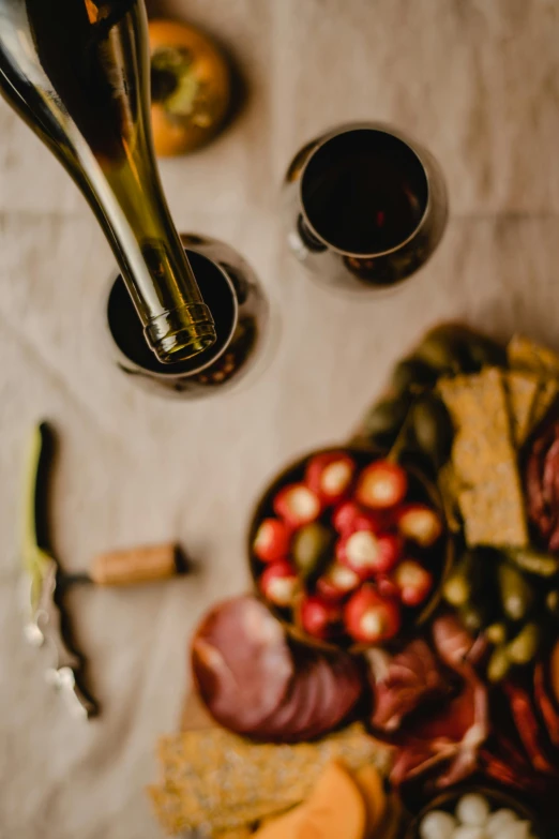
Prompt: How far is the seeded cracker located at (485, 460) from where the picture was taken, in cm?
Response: 55.3 cm

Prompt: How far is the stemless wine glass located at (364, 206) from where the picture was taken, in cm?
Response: 48.7 cm

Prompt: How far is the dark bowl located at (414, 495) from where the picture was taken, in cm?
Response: 55.4 cm

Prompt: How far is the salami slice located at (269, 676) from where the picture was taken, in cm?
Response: 58.0 cm

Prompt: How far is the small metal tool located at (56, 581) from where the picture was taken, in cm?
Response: 58.4 cm

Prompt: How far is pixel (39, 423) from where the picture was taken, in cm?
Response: 59.0 cm

